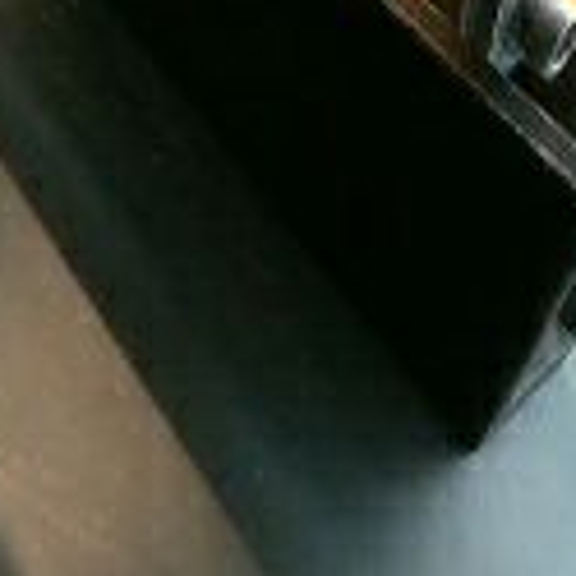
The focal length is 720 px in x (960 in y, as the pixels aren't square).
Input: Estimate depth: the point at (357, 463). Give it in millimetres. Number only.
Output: 89
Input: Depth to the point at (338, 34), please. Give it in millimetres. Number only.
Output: 94
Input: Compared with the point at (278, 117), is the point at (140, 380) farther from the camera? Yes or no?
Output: no
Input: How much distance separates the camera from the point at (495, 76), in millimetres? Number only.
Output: 83
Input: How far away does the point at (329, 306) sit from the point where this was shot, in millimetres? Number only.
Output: 113
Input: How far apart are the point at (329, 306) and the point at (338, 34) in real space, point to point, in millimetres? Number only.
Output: 33
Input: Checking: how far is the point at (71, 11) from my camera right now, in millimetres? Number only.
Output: 128
